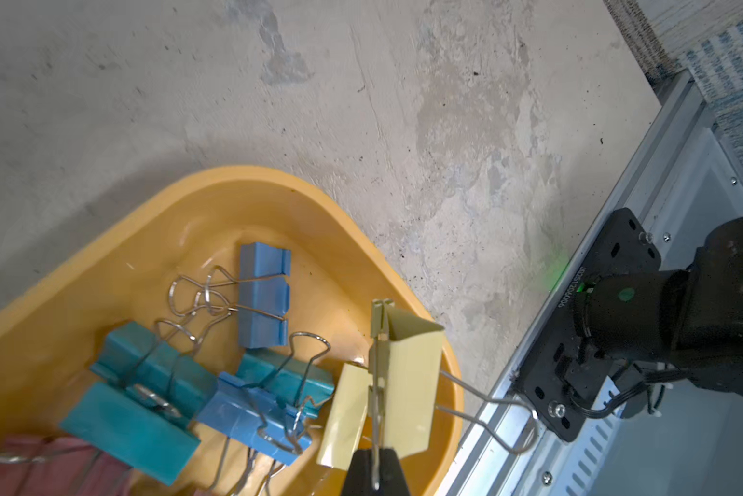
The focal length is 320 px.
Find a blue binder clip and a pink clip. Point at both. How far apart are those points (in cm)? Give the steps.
Blue binder clip: pixel (245, 413), depth ≈ 14.6 cm
Pink clip: pixel (52, 461), depth ≈ 13.9 cm
Gap across the image ≈ 8.3 cm
Depth gap = 14.6 − 13.9 = 0.7 cm
Straight-line distance = √(gap across the image² + depth gap²) = √(8.3² + 0.7²) = 8.3 cm
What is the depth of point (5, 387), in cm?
12.0
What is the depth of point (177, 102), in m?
0.179
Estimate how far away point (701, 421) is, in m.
0.327
